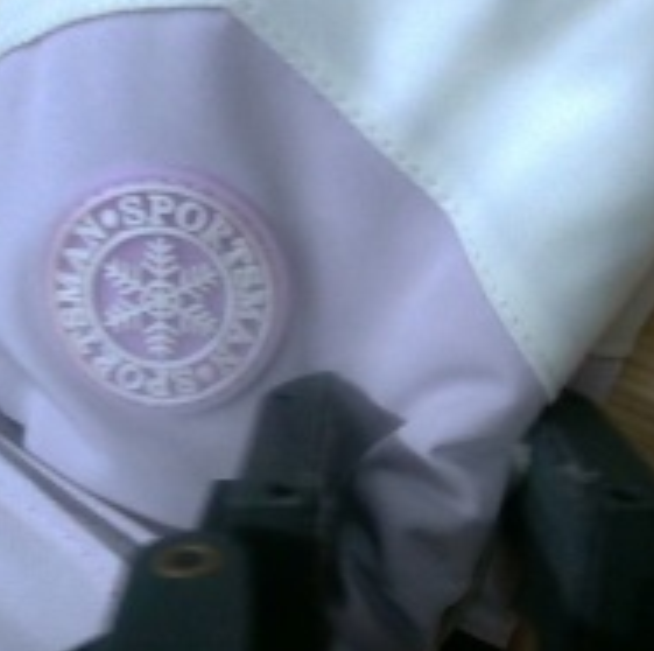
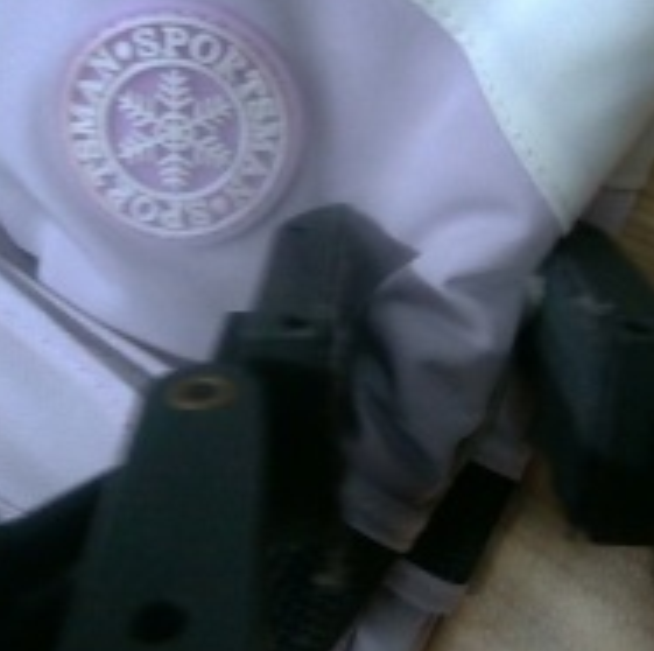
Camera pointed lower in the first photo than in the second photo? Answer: no
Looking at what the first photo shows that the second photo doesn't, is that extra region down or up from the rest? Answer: up
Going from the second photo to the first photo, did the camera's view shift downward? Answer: no
